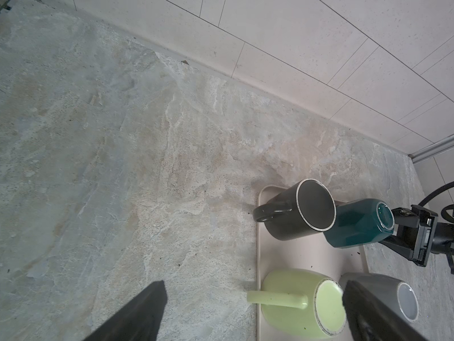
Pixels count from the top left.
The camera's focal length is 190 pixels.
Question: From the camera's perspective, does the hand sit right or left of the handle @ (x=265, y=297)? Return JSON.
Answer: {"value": "left"}

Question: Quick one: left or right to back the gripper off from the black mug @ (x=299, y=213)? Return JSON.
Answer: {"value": "left"}

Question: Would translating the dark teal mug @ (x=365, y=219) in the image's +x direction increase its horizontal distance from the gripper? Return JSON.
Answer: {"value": true}

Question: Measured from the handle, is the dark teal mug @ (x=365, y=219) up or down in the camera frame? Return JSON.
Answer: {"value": "up"}

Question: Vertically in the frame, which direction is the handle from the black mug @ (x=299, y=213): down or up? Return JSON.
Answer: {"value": "down"}

